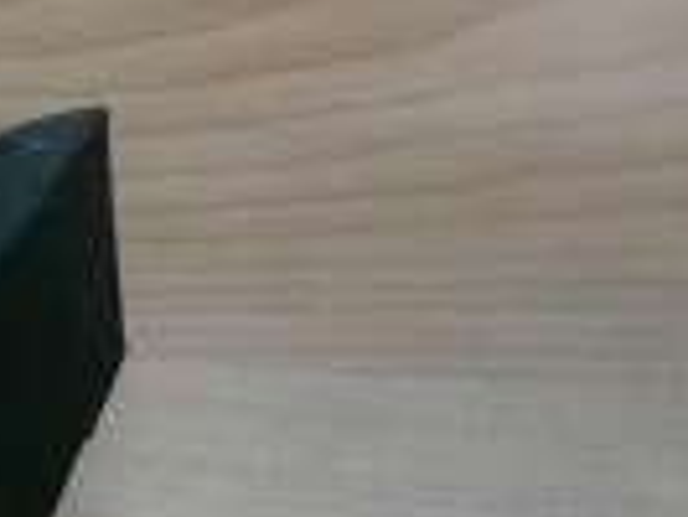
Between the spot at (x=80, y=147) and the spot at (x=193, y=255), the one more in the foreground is the spot at (x=80, y=147).
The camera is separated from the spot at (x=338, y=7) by 0.205 m.
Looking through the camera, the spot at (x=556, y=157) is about 0.183 m away.
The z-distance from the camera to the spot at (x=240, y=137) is 0.192 m.
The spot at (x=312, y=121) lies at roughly 0.192 m from the camera.
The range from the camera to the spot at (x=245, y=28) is 0.205 m.
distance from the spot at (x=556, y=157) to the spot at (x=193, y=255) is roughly 0.061 m
